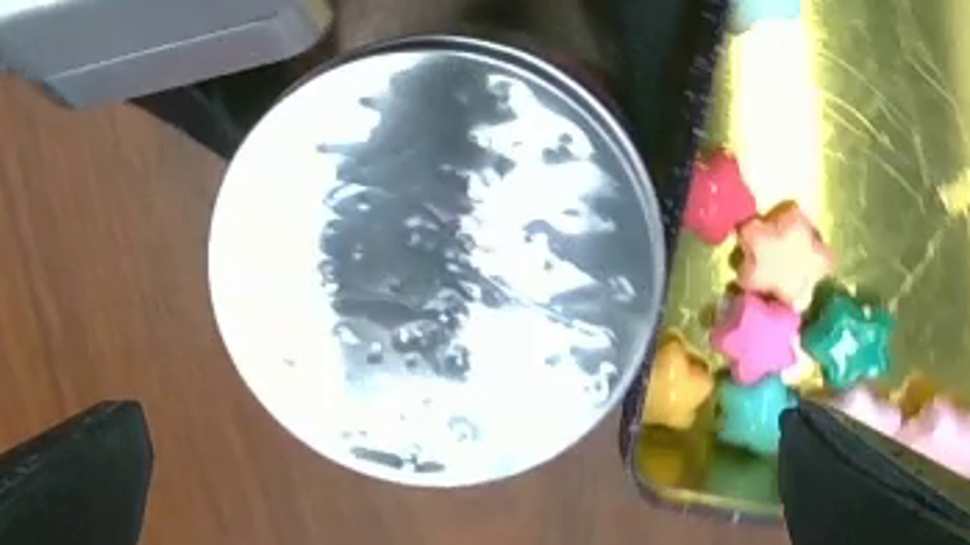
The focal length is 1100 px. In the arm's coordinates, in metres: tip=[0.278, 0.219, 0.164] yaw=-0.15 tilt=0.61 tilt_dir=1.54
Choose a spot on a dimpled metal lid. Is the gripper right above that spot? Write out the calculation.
Dimpled metal lid: pixel (440, 248)
Spot straight below the gripper: (485, 309)
Error right in the image ≈ -0.008 m
Error up in the image ≈ 0.011 m
Image right, in the arm's axes = (cos(yaw), sin(yaw)) = (cos(-0.15), sin(-0.15)) = (0.989, -0.149)
Image up, in the arm's axes = (-sin(yaw), cos(yaw)) = (0.149, 0.989)
Move = error right × image right + error up × image up = -0.008 × (0.989, -0.149) + 0.011 × (0.149, 0.989) = (-0.006, 0.012) m
Goal = tip + move = (0.278, 0.219) + (-0.006, 0.012) = (0.272, 0.231) m
Length of the move = √((-0.006)² + 0.012²) = 0.013 m
Lined up (within 0.02 m)? 0.013 < 0.02, so yes
